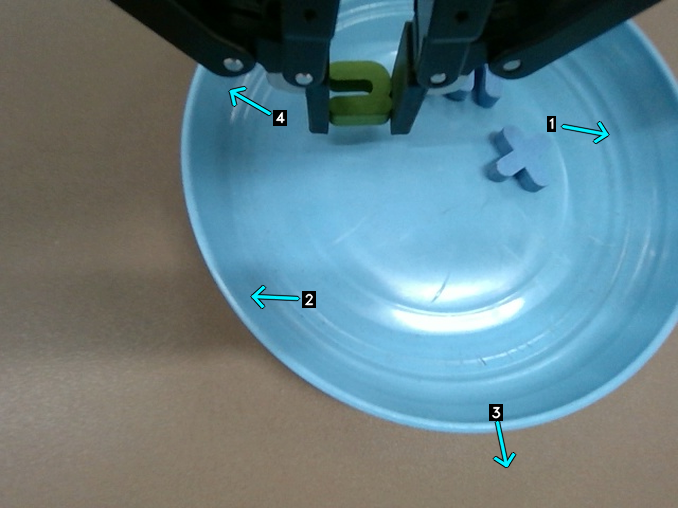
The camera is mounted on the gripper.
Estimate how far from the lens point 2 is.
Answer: 0.138 meters.
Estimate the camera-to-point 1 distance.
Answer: 0.178 meters.
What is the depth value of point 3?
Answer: 0.156 meters.
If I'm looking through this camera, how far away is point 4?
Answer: 0.155 meters.
